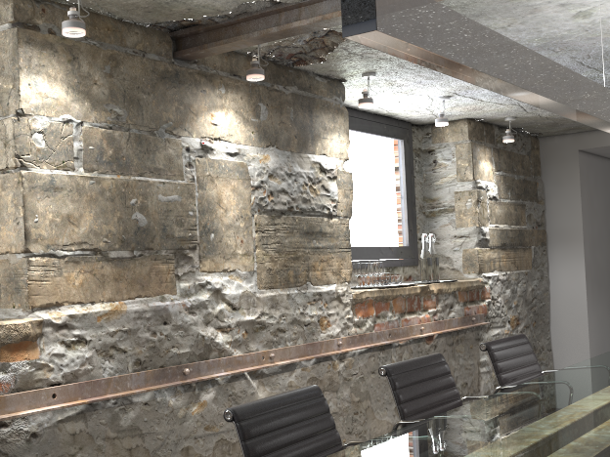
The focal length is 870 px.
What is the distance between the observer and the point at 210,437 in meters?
3.44

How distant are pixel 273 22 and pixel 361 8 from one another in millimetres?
1652

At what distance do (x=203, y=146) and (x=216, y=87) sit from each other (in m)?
0.29

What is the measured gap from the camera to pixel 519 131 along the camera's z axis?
660 centimetres

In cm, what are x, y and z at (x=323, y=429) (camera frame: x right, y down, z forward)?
(5, 60, 259)

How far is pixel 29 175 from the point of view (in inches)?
109

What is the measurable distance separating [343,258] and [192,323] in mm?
1207

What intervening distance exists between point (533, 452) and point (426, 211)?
388 cm

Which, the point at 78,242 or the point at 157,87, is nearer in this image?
the point at 78,242

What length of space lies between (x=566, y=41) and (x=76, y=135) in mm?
2222

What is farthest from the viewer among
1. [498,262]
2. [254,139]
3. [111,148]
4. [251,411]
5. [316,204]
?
[498,262]

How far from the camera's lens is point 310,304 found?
161 inches

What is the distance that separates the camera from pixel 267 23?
322cm

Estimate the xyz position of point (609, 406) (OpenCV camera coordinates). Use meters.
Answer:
(0.98, 0.58, 2.84)

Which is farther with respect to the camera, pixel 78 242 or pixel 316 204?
pixel 316 204

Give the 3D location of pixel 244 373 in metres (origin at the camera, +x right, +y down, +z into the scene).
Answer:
(-0.25, 0.61, 3.65)

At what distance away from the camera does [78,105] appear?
2.98m

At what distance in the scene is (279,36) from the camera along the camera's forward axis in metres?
3.22

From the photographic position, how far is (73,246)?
2.92m

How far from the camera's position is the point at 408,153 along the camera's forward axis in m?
5.84

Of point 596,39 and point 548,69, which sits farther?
point 596,39

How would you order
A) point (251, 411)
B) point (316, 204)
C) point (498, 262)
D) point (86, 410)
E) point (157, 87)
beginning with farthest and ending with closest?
point (498, 262) → point (316, 204) → point (157, 87) → point (86, 410) → point (251, 411)

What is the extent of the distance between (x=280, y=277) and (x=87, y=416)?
125 centimetres
